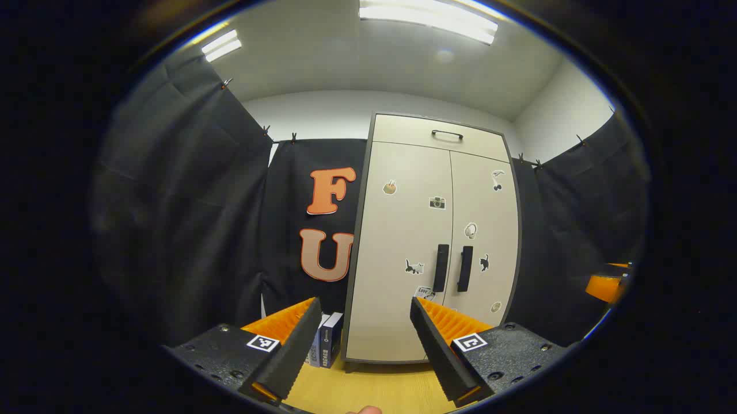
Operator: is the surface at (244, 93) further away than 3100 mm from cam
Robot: No
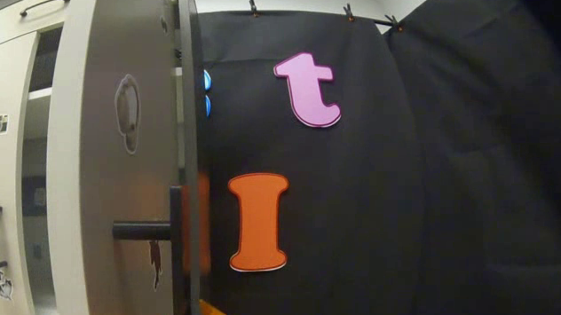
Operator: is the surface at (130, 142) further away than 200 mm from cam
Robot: No
